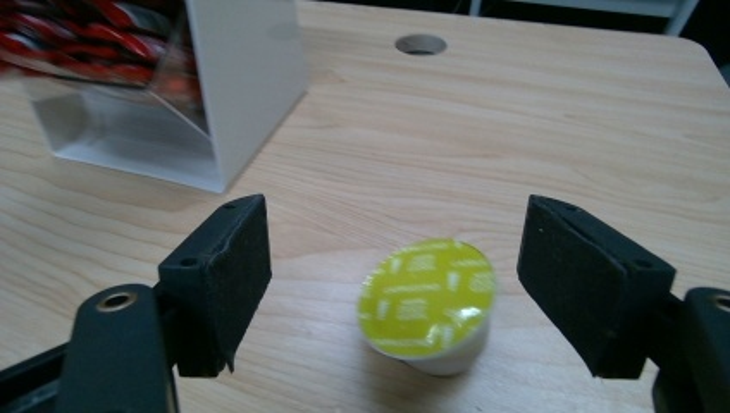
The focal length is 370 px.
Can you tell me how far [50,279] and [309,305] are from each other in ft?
0.437

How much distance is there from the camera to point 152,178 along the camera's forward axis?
0.237m

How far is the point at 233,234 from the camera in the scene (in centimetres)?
8.1

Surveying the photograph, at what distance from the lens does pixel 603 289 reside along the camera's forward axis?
0.245 feet

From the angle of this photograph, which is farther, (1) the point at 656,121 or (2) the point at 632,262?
(1) the point at 656,121

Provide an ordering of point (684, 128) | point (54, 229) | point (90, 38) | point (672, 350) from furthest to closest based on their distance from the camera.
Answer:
point (684, 128)
point (54, 229)
point (90, 38)
point (672, 350)

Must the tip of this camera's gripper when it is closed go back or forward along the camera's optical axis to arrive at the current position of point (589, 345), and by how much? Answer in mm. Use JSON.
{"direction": "back", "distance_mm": 33}

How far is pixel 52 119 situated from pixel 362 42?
0.261m

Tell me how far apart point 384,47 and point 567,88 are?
0.545 feet

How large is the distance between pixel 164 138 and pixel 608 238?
10.58 inches

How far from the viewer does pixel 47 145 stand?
264 mm

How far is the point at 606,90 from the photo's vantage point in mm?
301

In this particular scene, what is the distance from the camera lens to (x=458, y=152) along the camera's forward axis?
24.9 cm

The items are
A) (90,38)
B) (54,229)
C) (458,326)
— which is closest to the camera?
(458,326)

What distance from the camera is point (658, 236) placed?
0.198 m

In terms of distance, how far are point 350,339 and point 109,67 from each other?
0.508ft

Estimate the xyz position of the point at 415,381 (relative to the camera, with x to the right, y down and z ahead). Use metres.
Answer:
(0.021, 0.070, 0.150)

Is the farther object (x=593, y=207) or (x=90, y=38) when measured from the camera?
(x=593, y=207)

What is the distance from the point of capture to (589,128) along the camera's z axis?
0.869 feet

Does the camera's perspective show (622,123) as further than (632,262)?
Yes

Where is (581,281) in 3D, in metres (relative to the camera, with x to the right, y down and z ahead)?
(0.048, 0.016, 0.081)

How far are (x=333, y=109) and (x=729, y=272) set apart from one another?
25.2 centimetres

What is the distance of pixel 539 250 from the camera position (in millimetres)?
96

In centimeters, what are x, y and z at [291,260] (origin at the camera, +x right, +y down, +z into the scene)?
(-3.6, 2.7, 19.1)

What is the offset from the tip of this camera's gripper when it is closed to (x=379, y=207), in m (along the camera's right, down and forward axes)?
(0.000, -0.008, 0.103)

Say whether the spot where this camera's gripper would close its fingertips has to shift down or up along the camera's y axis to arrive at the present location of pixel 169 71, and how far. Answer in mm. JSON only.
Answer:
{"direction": "up", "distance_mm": 71}

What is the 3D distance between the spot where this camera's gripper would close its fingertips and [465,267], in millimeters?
39
